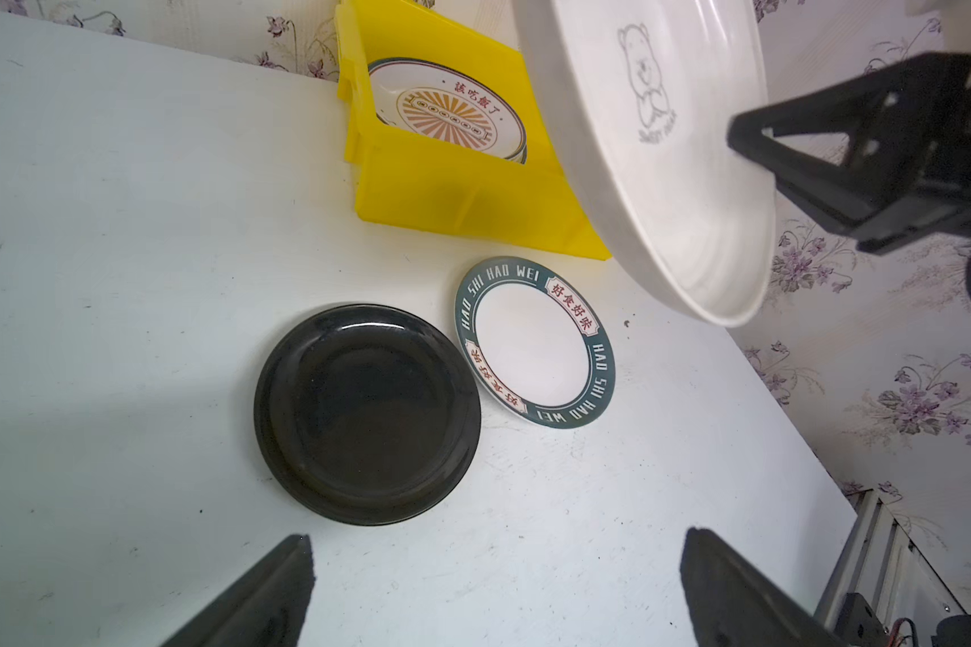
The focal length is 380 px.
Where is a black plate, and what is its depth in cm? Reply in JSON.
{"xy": [367, 390], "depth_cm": 27.5}
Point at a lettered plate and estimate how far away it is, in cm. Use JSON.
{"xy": [529, 329], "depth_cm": 38.7}
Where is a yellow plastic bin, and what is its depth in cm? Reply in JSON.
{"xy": [431, 185], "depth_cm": 34.1}
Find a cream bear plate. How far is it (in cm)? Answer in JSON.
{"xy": [646, 72], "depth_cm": 19.7}
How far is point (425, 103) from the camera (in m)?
0.42
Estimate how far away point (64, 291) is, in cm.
22.7
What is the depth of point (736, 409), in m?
0.50
